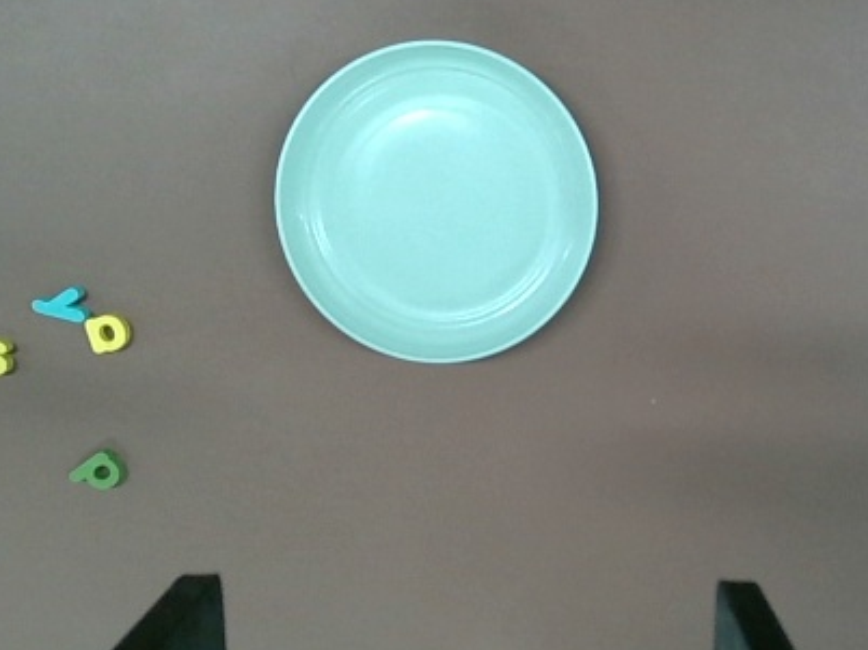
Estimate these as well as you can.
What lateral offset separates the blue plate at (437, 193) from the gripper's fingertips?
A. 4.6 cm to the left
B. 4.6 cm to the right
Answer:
A
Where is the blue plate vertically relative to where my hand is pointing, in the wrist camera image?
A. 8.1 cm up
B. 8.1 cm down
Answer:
A
